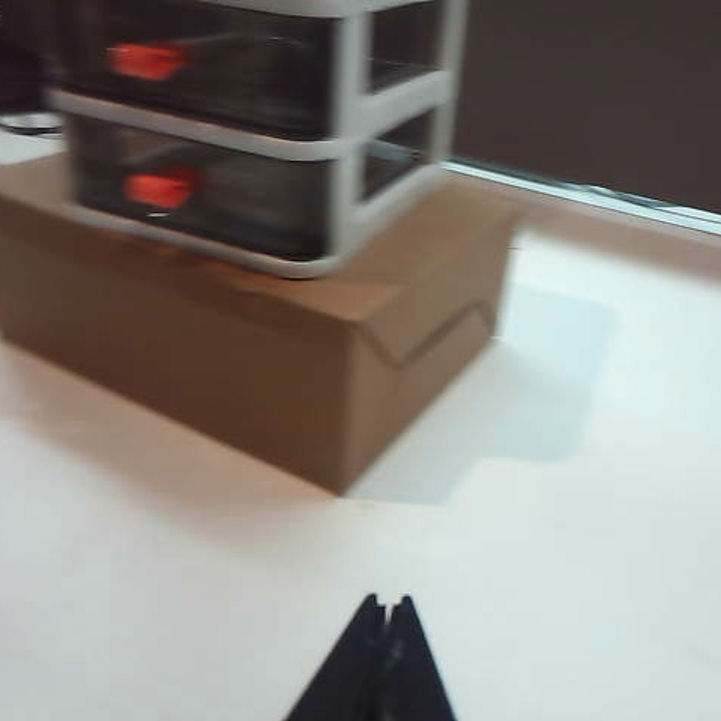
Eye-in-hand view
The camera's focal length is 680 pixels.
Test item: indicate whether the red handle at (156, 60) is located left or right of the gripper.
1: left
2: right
1

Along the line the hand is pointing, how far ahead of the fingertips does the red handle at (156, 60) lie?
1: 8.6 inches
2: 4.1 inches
1

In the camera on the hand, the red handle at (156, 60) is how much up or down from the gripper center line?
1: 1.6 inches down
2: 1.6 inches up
2

